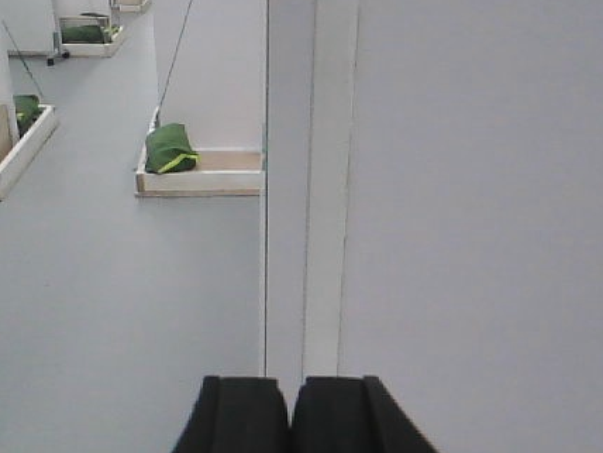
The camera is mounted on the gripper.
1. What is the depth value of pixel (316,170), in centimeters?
Around 50.6 centimeters.
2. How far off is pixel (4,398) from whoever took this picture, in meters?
I'd estimate 1.603 meters.
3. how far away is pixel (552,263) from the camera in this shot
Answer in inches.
22.8 inches or so.
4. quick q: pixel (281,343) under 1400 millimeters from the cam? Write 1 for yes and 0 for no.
1
